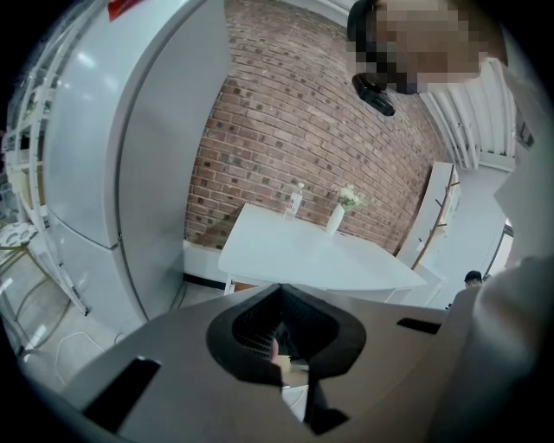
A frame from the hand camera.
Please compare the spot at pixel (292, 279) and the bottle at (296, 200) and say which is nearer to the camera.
The spot at pixel (292, 279).
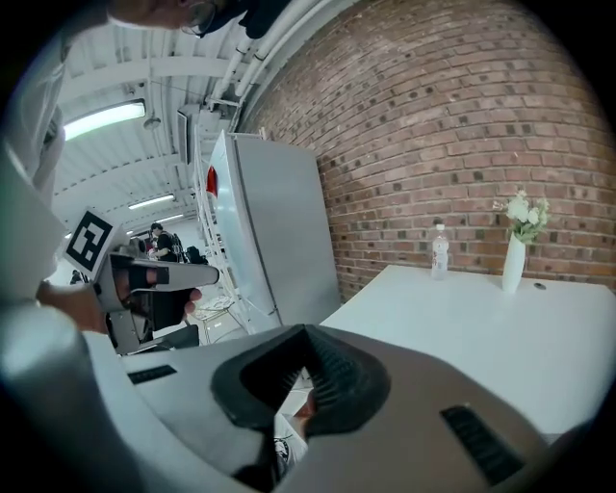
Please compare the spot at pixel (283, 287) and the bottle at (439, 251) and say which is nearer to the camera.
The bottle at (439, 251).
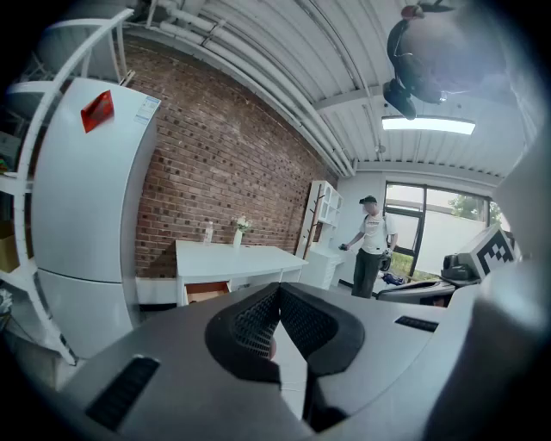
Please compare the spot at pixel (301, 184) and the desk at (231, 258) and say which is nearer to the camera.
The desk at (231, 258).
